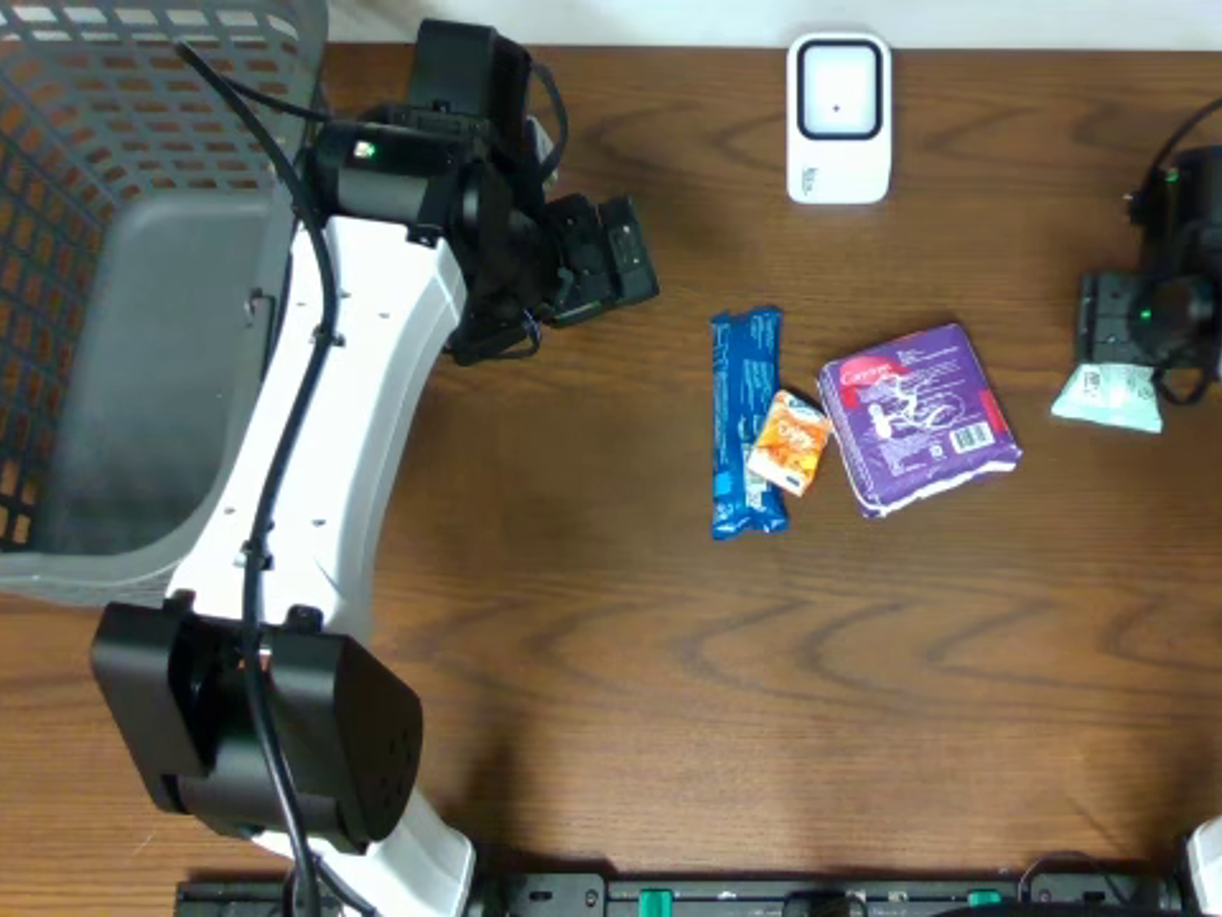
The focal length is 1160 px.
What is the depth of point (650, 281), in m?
0.69
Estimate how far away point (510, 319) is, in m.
0.69
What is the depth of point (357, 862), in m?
0.53
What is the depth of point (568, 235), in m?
0.69
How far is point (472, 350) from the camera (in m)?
0.72
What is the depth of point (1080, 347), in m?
0.84
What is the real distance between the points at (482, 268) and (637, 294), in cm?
11.5
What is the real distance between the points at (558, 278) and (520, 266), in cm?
4.6
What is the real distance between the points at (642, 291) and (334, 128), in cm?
21.3
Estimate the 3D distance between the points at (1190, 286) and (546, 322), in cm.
37.0
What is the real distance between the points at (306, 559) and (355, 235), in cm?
14.6
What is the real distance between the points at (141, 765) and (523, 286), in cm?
30.9
